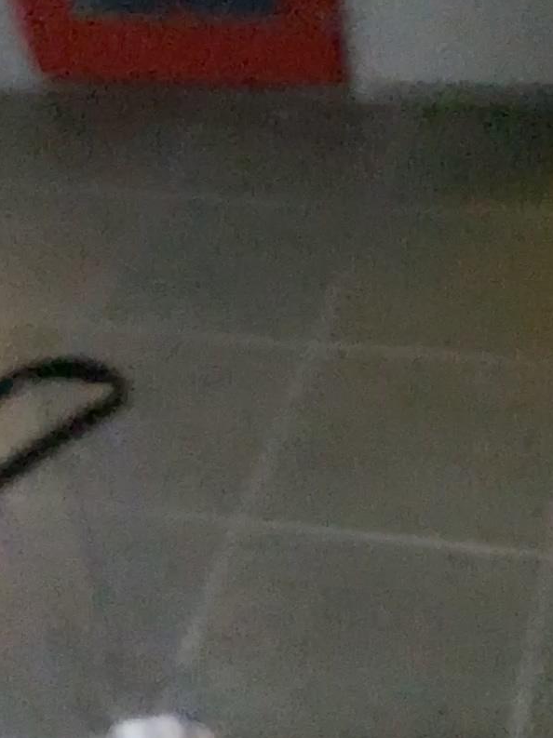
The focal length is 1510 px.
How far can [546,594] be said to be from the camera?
127 inches

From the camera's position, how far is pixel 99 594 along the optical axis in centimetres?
340

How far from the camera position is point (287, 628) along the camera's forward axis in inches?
128

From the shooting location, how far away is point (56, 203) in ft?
15.7

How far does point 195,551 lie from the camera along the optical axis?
3.47 meters

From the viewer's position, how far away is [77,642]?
3.29m

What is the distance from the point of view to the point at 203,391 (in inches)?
155

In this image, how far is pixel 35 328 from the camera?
13.9ft

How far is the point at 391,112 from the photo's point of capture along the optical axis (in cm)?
491
